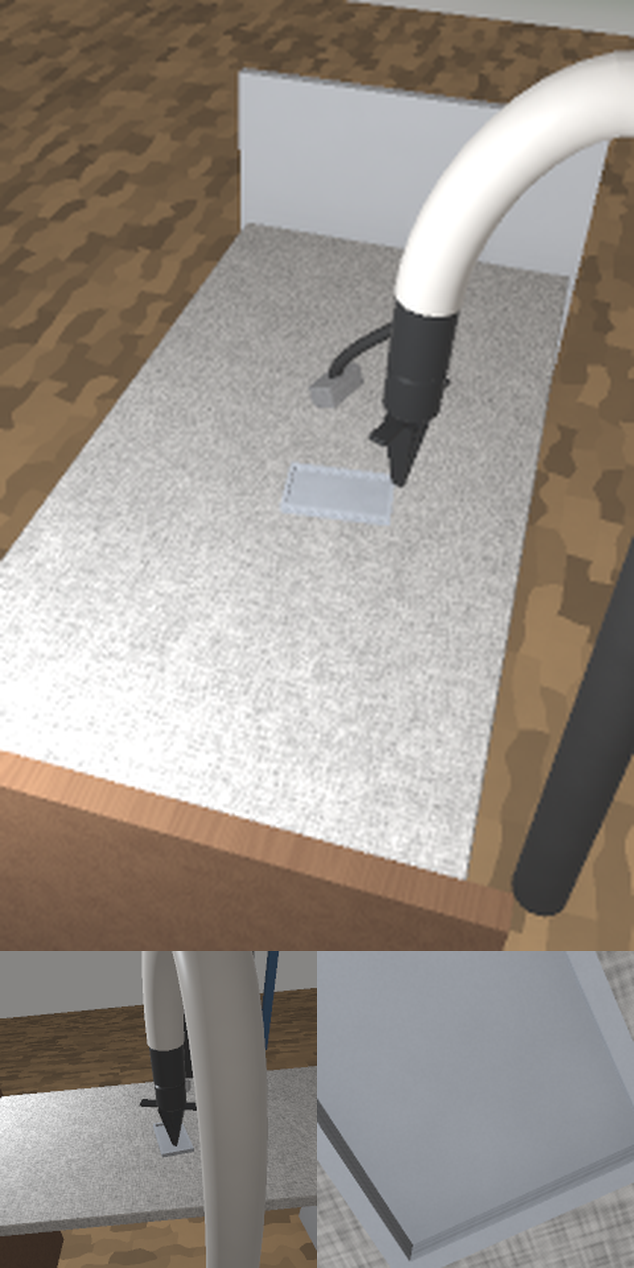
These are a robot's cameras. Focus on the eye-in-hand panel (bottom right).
**Question:** Tell me the distance from the viewpoint to the surface at (x=453, y=1174).
[A] 0.070 meters
[B] 0.130 meters
**Answer:** [B]

**Question:** Depth to the surface at (x=351, y=1129), please.
[A] 0.079 meters
[B] 0.126 meters
[C] 0.049 meters
**Answer:** [B]

**Question:** Taking depth into account, what's the distance between the tray at (x=394, y=974) and the surface at (x=330, y=1091)?
[A] 0.030 meters
[B] 0.062 meters
[C] 0.015 meters
**Answer:** [A]

**Question:** what depth is the tray at (x=394, y=974) at
[A] 0.075 meters
[B] 0.115 meters
**Answer:** [B]

